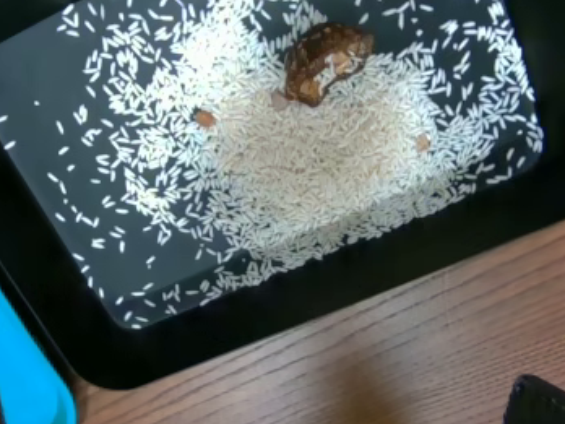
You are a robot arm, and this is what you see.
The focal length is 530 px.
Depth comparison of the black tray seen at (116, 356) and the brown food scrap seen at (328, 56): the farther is the black tray.
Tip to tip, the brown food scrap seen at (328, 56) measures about 4 cm.
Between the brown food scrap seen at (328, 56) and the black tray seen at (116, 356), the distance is 19 cm.
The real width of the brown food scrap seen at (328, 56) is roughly 3 cm.
